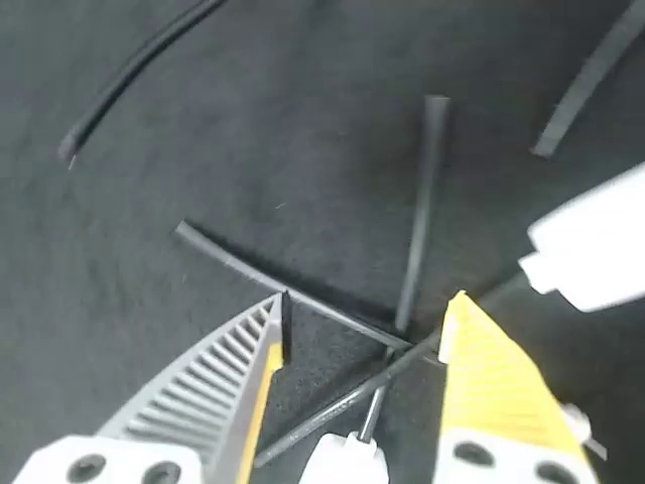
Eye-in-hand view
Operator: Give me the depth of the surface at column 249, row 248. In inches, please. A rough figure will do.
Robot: 7
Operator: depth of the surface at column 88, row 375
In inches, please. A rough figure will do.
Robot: 7
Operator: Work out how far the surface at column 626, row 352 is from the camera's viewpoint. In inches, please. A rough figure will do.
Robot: 7
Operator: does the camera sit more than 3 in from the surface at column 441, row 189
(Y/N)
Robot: Y
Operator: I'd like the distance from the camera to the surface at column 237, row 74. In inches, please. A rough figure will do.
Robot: 6
